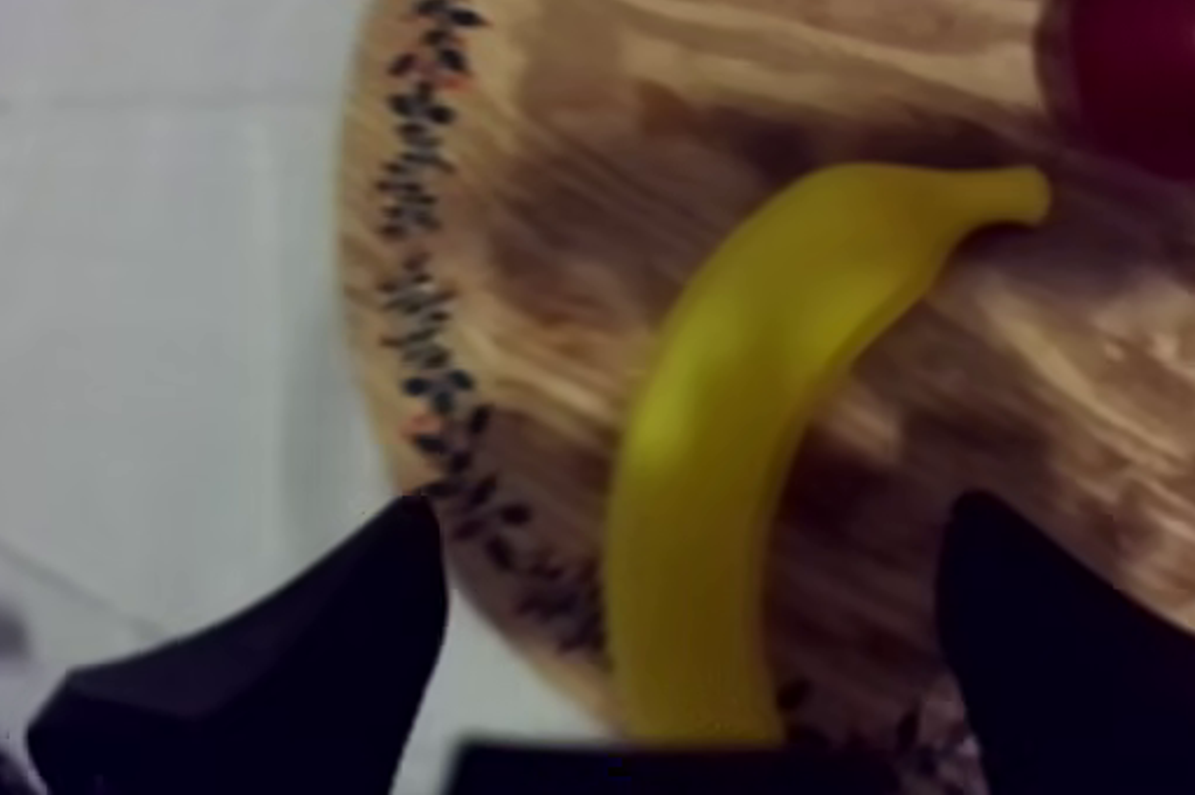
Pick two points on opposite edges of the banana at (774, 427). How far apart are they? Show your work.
Physical span ≈ 12.1 cm
Edge pixels: (624, 726), (905, 168)
Apparent span = sqrt((905 - 624)^2 + (726 - 168)^2) = 625 px
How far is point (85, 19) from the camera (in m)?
0.245
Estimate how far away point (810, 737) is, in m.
0.183
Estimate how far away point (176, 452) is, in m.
0.235
